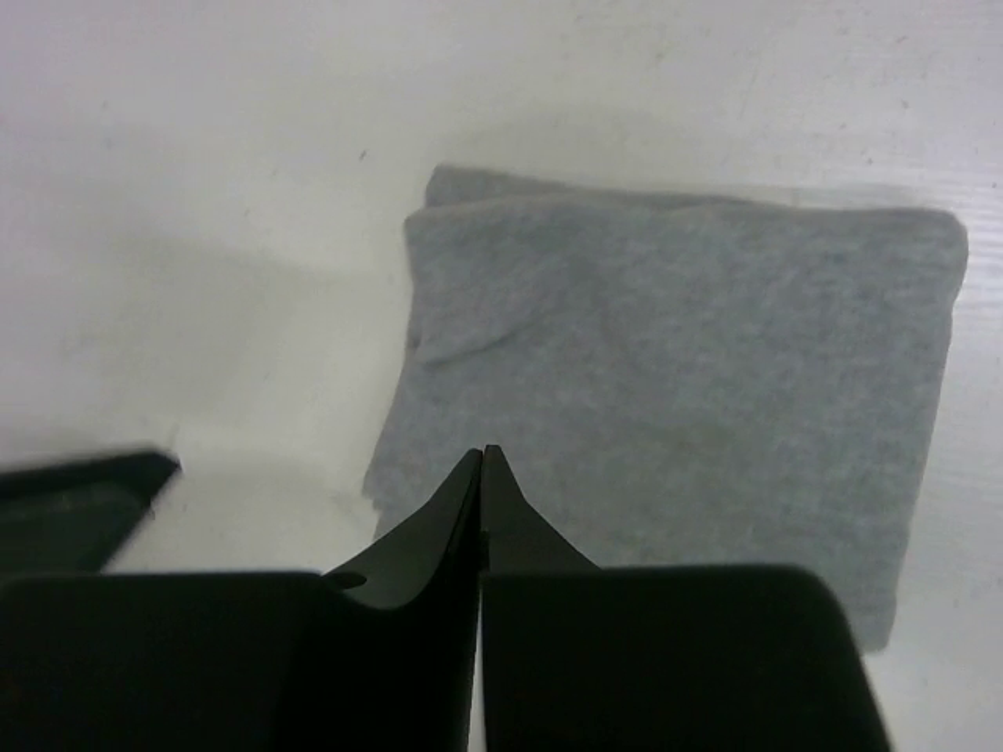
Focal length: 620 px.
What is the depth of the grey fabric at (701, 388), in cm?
25.9
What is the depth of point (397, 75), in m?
0.30
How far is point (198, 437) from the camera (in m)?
0.36
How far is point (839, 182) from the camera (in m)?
0.24
